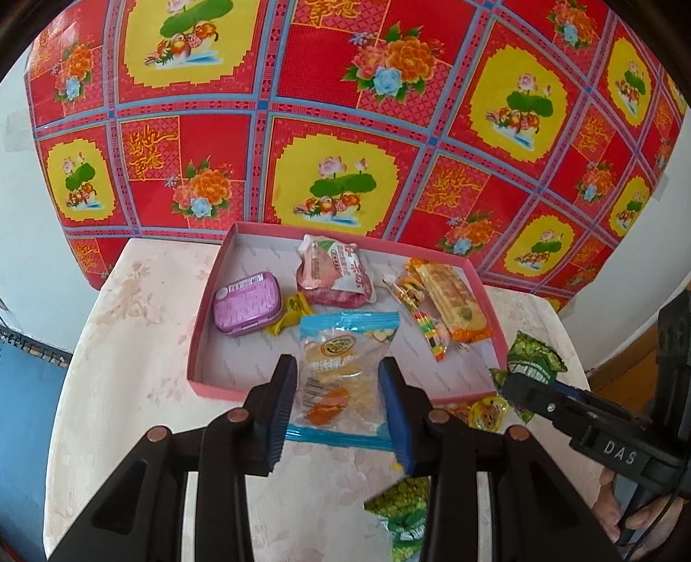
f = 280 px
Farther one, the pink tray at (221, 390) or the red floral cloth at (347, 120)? The red floral cloth
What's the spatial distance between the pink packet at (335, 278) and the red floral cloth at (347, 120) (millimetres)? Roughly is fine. 136 mm
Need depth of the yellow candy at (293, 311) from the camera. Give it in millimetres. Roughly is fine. 217 mm
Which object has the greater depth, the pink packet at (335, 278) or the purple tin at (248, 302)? The pink packet
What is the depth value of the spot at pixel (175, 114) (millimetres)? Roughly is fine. 166 mm
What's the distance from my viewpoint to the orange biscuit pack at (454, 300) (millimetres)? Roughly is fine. 240 mm
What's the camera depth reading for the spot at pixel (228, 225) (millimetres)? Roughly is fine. 263 mm
